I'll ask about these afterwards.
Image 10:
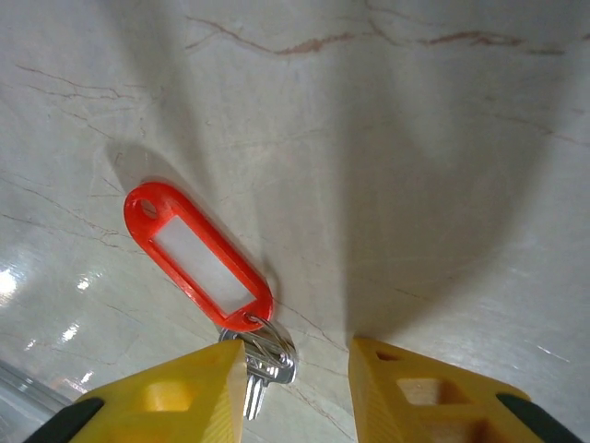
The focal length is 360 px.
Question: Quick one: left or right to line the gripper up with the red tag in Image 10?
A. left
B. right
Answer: A.

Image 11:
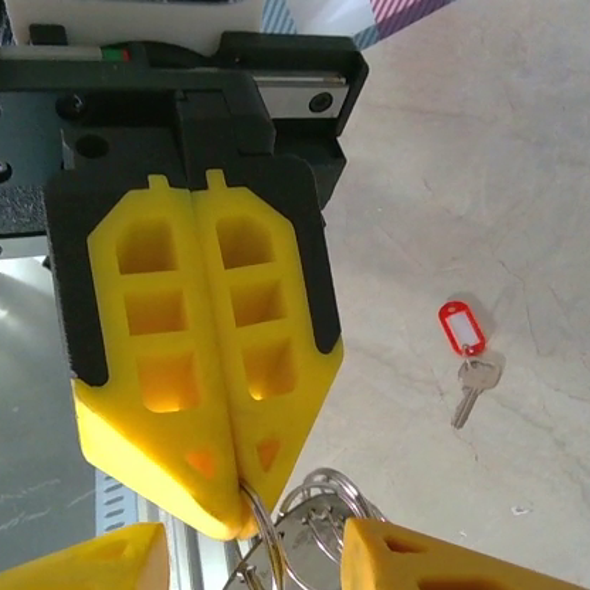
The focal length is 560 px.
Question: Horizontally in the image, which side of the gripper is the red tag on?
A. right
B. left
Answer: A.

